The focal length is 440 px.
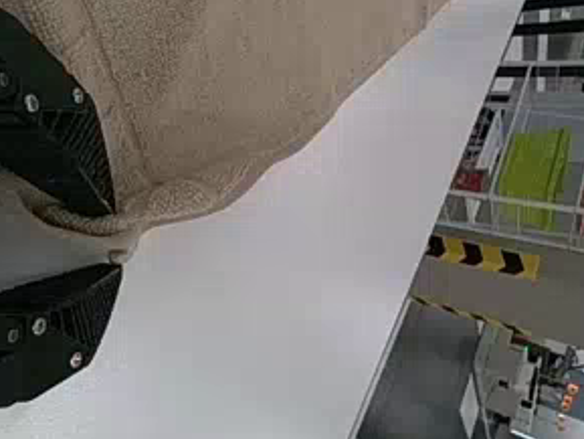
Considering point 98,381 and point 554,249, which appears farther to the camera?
point 554,249

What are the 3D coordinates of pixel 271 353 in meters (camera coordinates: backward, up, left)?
(-0.348, -0.106, 0.017)

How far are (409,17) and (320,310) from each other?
0.292m

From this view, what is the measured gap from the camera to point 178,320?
266mm

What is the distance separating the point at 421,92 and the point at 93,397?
441 mm

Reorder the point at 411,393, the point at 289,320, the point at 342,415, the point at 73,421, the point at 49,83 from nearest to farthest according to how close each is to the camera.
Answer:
the point at 49,83, the point at 73,421, the point at 289,320, the point at 342,415, the point at 411,393

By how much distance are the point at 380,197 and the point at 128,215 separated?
0.988ft

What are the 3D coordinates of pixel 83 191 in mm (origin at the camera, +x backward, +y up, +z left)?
(-173, 11, 84)

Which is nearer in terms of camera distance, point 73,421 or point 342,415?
point 73,421

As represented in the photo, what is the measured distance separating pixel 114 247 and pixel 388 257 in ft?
1.113

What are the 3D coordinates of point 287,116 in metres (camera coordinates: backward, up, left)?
(-0.311, 0.073, 0.003)

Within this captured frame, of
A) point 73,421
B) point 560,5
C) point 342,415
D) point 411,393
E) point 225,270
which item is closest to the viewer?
point 73,421

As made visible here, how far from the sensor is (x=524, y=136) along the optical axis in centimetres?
176.4

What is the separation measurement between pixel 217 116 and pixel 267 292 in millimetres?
138

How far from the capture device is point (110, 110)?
0.708 ft

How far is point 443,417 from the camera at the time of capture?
5258 millimetres

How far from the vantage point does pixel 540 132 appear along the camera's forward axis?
174.0cm

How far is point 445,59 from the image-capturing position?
1.789ft

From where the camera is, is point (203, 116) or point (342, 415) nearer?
point (203, 116)

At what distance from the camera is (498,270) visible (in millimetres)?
2258

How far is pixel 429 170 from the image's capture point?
0.553 meters

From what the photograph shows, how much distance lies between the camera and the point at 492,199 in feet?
5.343

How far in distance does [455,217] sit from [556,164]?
0.651 meters
